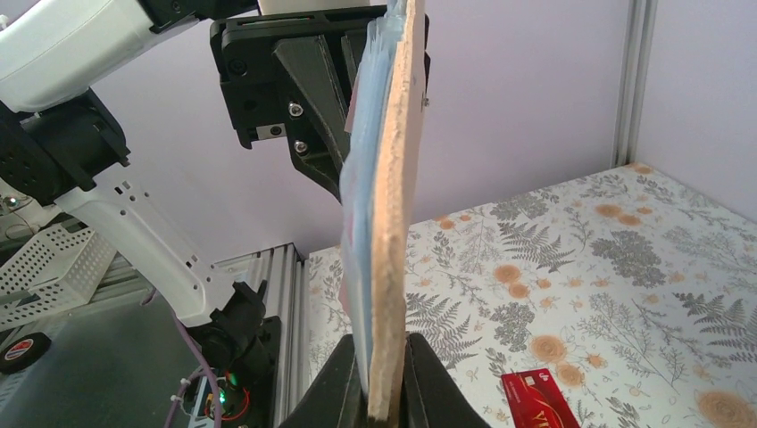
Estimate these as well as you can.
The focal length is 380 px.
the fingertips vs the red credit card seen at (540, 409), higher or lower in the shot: higher
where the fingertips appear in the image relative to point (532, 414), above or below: above
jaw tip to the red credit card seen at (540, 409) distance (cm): 42
